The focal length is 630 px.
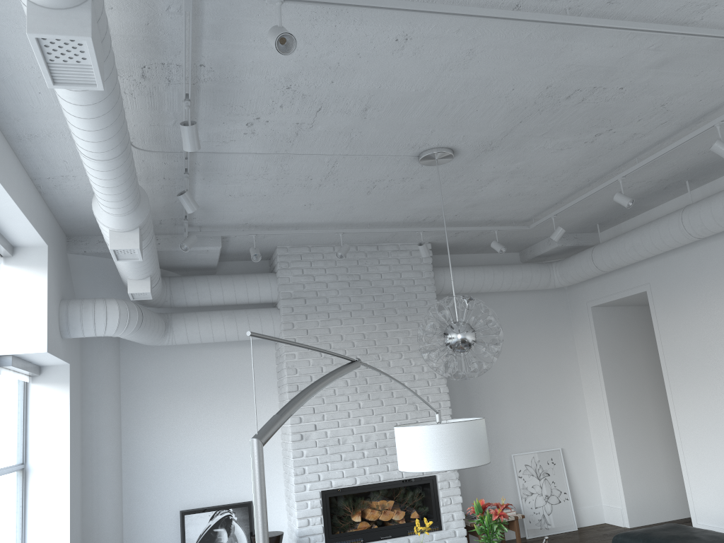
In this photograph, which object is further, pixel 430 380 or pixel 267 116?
pixel 430 380

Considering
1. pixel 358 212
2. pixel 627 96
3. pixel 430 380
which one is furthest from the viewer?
pixel 430 380

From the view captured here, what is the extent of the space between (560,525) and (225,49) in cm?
625

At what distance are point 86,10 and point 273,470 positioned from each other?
17.5 ft

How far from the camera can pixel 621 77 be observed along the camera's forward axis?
3.51 m

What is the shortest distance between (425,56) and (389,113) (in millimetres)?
603

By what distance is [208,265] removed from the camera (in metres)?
6.23

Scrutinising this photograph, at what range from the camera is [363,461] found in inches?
237

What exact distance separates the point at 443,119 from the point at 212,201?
1.97m

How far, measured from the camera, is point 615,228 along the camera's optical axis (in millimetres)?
6852

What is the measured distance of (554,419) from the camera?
731 centimetres

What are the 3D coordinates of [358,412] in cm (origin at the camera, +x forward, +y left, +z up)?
(612, 3, -138)

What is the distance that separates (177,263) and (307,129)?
9.18ft

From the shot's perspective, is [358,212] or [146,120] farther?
[358,212]

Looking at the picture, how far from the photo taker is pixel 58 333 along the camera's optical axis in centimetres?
481

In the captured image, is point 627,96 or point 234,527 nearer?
point 627,96

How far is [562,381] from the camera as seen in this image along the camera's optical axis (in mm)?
7454

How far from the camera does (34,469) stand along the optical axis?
5017mm

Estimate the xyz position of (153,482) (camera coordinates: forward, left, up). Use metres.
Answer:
(6.03, 2.00, -2.03)

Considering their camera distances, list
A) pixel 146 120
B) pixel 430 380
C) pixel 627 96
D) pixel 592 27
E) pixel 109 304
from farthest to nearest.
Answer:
1. pixel 430 380
2. pixel 109 304
3. pixel 627 96
4. pixel 146 120
5. pixel 592 27

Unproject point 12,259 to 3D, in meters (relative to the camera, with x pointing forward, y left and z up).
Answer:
(4.46, 2.49, 0.09)

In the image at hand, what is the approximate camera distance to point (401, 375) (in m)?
6.32

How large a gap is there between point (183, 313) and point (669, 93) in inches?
177
